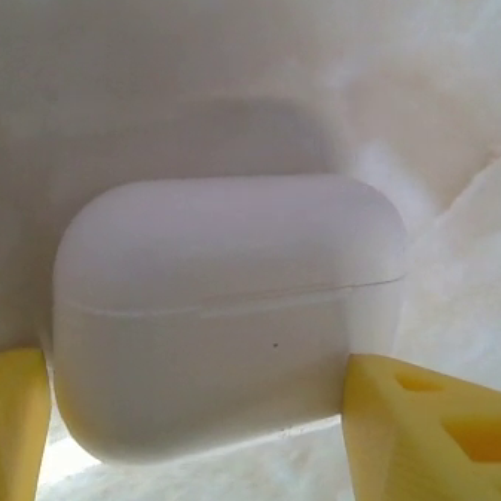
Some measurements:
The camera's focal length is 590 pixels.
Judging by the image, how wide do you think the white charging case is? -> ~5.2 centimeters.
